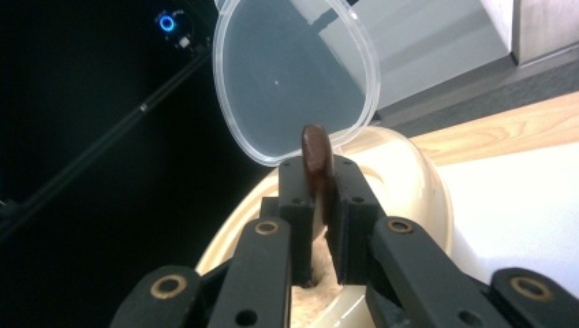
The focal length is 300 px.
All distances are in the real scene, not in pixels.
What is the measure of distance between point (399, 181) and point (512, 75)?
1733 millimetres

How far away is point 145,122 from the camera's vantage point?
1.155 meters

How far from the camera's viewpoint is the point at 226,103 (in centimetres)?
27.6

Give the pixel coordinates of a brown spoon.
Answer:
[314, 151]

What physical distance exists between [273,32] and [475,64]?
69.31 inches

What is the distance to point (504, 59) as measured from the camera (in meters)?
1.505

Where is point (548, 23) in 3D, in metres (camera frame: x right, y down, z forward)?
(1.355, -0.729, 1.544)

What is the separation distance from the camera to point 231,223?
0.267 m

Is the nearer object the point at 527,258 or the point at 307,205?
the point at 307,205

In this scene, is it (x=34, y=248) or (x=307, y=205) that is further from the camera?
(x=34, y=248)

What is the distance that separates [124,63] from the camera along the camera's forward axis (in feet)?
3.755

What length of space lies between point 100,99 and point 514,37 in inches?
78.82

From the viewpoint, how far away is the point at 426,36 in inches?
61.27

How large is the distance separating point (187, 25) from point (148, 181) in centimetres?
72.1

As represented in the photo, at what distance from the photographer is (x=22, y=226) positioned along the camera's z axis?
892 millimetres

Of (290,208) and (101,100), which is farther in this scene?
(101,100)

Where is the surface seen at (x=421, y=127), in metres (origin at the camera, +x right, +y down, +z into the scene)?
(0.746, -0.201, 1.670)

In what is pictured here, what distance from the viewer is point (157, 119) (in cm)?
118.5
